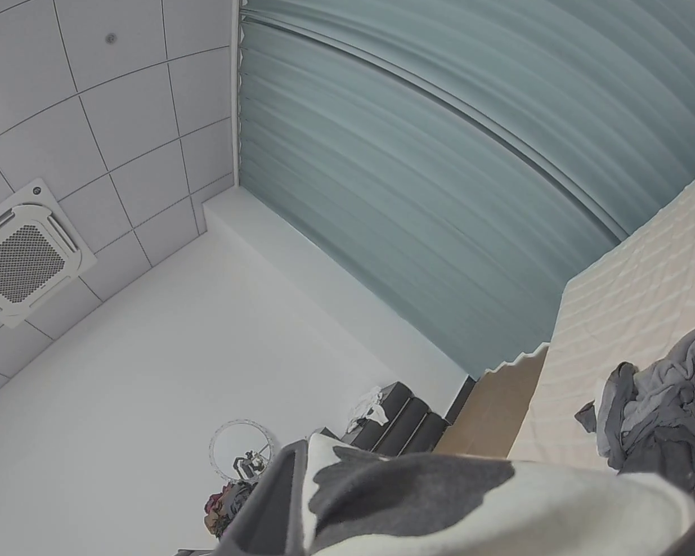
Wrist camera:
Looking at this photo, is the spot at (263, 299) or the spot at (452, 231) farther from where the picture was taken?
The spot at (263, 299)
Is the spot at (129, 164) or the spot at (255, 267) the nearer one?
The spot at (129, 164)
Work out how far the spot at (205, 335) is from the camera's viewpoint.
2.25 m
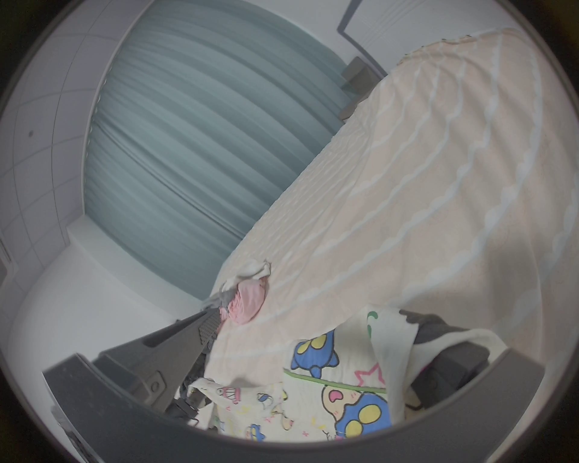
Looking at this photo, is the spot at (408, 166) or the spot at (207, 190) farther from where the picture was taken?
The spot at (207, 190)
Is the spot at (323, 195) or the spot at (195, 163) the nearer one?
The spot at (323, 195)
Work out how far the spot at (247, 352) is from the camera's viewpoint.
0.29 m
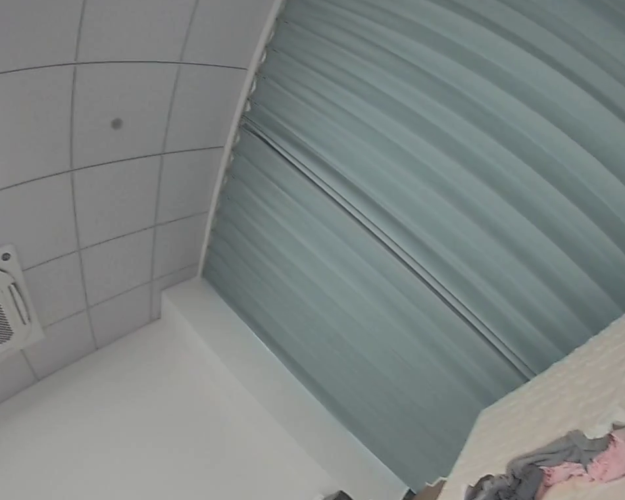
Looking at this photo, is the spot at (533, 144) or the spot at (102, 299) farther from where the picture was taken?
The spot at (102, 299)
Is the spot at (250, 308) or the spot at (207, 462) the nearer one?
The spot at (207, 462)
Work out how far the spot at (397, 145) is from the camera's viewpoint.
1.79 m
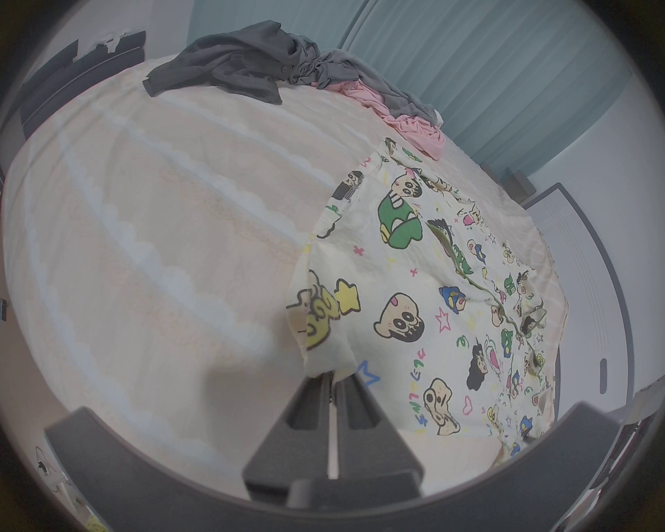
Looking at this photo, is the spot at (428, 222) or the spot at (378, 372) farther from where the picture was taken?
The spot at (428, 222)
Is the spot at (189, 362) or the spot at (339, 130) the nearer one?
The spot at (189, 362)
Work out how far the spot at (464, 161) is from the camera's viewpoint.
0.63 m
